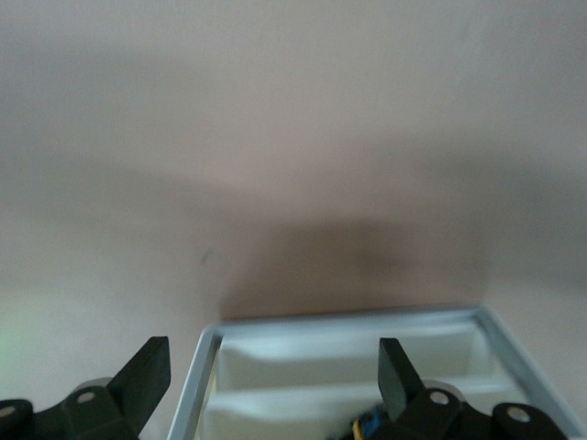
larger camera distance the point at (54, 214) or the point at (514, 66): the point at (54, 214)
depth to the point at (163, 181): 0.301 meters
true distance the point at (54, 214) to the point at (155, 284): 0.110 meters
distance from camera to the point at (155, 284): 0.350 meters
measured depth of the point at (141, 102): 0.272 meters
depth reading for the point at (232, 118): 0.277 meters
